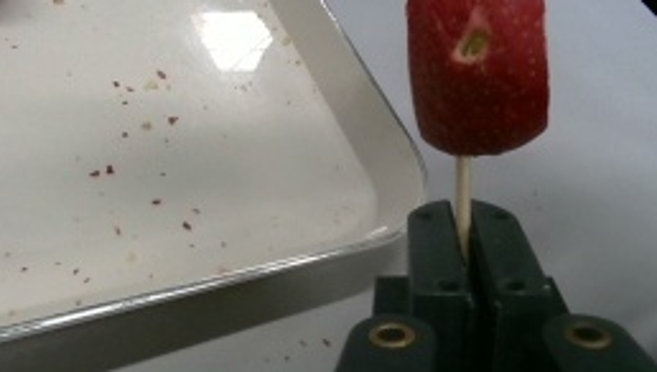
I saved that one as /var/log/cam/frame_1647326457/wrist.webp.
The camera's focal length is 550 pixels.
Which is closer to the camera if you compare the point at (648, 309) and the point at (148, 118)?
the point at (148, 118)
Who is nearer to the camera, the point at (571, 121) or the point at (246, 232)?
the point at (246, 232)
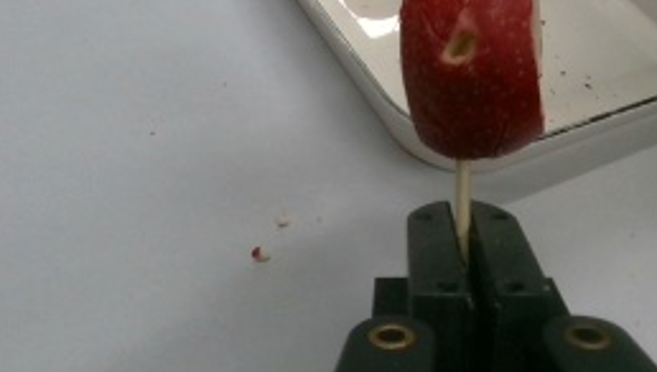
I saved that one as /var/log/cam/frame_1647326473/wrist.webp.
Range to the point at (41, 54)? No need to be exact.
about 17 centimeters
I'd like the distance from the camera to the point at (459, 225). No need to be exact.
about 9 centimeters
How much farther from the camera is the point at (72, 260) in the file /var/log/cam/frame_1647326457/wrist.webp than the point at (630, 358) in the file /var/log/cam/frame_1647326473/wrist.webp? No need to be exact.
7 centimeters
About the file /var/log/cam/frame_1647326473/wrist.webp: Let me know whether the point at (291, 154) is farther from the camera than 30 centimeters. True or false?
false
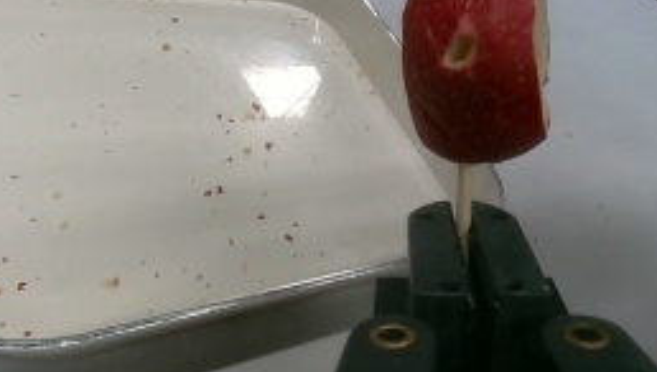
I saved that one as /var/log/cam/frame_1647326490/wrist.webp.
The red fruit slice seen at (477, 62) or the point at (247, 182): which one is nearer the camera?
the red fruit slice seen at (477, 62)
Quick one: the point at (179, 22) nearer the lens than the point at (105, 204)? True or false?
false
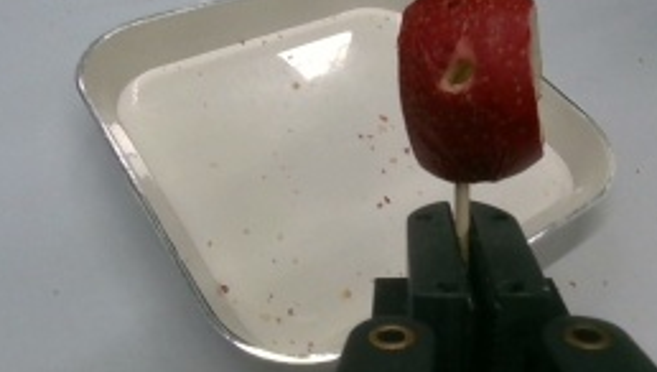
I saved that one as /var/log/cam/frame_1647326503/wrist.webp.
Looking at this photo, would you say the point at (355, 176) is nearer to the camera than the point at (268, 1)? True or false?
true
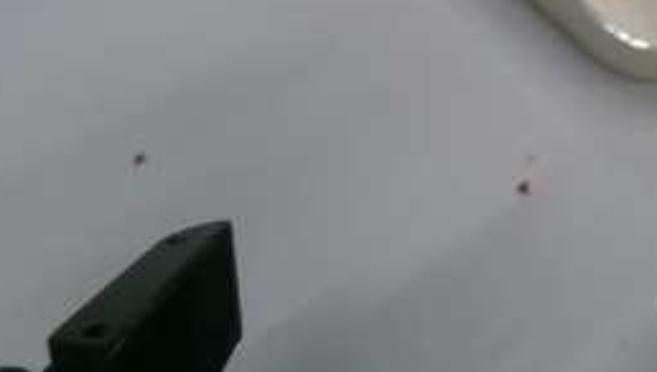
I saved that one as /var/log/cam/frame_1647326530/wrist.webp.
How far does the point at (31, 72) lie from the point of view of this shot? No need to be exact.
about 17 centimeters
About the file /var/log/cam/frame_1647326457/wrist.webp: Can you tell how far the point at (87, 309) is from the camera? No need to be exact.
about 11 centimeters
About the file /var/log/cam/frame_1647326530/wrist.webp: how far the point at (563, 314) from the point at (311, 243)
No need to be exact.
about 6 centimeters
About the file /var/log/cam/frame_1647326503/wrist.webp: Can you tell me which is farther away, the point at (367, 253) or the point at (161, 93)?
the point at (161, 93)
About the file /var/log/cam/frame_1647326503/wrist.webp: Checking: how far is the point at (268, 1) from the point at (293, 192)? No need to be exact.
about 9 centimeters
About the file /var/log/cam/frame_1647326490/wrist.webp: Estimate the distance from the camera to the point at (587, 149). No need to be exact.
about 24 centimeters
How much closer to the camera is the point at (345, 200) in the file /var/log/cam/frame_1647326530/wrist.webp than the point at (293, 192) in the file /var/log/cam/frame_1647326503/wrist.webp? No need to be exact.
4 centimeters
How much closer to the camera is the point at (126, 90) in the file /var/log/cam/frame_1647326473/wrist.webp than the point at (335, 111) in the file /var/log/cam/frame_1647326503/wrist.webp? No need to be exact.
5 centimeters
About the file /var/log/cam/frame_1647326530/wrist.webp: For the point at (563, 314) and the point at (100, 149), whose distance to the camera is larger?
the point at (100, 149)
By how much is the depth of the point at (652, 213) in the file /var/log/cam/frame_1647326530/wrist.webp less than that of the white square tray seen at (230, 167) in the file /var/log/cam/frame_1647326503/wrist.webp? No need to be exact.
6 centimeters
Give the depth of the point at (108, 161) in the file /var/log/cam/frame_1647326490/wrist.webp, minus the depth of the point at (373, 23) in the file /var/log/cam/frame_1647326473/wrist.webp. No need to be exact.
-4 centimeters
